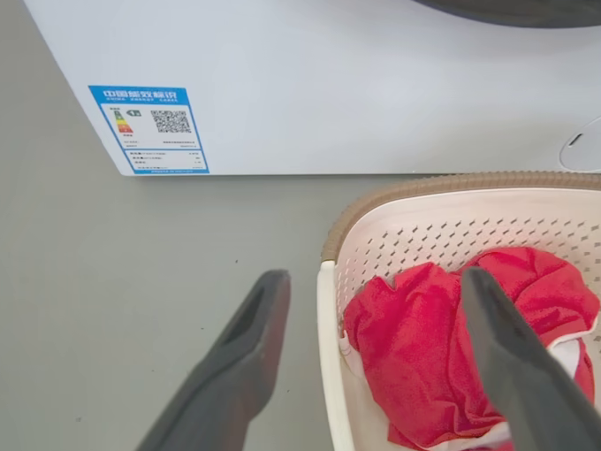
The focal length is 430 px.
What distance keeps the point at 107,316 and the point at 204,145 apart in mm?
176

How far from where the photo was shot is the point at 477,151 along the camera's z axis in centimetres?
43.2

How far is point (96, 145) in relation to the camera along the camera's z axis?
0.51m

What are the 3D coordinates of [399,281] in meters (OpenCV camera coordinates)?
(0.091, 0.052, 0.391)

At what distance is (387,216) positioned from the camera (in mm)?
328

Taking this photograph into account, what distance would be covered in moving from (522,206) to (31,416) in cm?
43.7

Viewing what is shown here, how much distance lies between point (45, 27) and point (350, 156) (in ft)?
0.83

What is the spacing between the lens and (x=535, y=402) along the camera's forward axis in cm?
7.0

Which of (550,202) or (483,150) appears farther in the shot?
(483,150)

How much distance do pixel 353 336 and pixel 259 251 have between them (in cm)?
13.1

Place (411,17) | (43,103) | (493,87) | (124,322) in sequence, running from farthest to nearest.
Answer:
1. (43,103)
2. (124,322)
3. (493,87)
4. (411,17)

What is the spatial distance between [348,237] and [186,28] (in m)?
0.18

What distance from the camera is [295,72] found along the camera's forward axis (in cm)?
34.5

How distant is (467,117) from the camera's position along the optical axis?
0.39 metres

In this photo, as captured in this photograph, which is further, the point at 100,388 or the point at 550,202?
the point at 100,388

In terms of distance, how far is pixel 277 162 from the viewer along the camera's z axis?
44.5cm

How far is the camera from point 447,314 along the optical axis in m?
0.37

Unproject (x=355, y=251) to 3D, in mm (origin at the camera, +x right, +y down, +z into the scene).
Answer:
(43, 20, 335)

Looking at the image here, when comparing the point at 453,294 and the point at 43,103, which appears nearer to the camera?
the point at 453,294

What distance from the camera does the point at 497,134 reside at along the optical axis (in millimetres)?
408

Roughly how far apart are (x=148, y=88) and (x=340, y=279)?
0.21m

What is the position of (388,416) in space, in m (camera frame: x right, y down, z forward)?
(0.073, 0.161, 0.351)

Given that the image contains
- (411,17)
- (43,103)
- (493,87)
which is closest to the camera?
(411,17)
